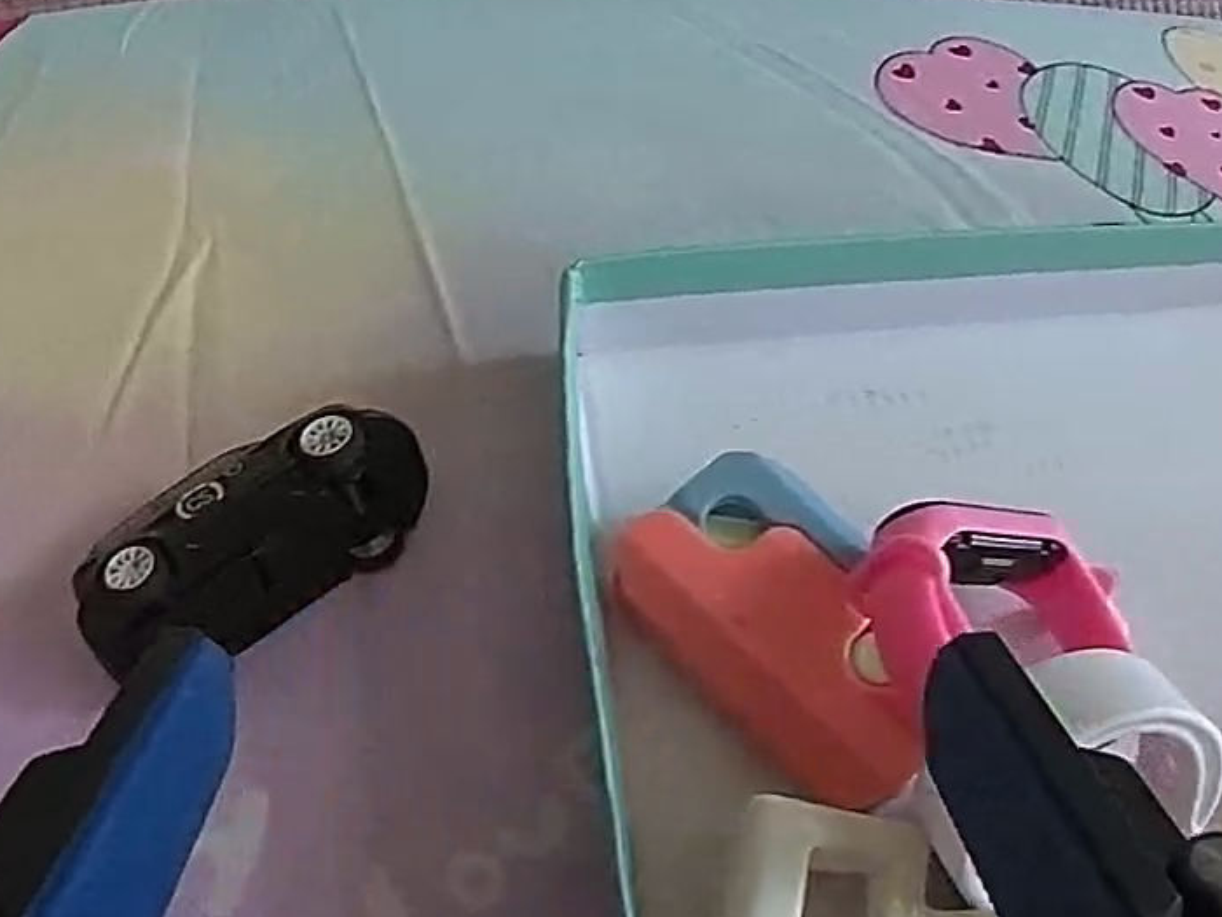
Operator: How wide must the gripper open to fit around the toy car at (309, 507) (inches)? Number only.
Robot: 1.3
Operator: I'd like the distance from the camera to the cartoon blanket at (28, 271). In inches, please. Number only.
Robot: 9.7
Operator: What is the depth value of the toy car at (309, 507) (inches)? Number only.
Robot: 7.7
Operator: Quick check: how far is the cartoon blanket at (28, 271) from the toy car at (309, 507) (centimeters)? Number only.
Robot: 11.4
